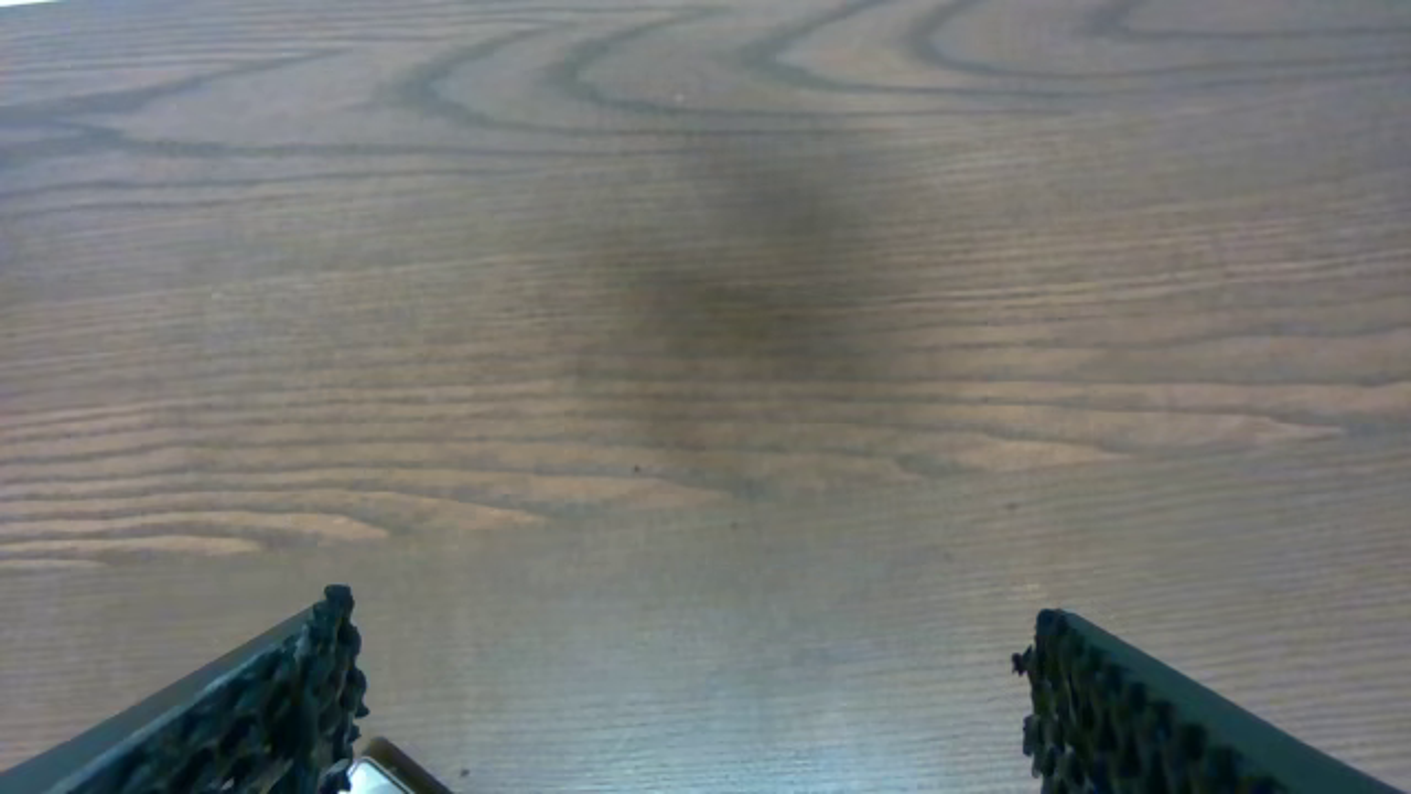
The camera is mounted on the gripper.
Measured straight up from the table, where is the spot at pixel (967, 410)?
0.0 centimetres
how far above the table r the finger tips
23.0 centimetres
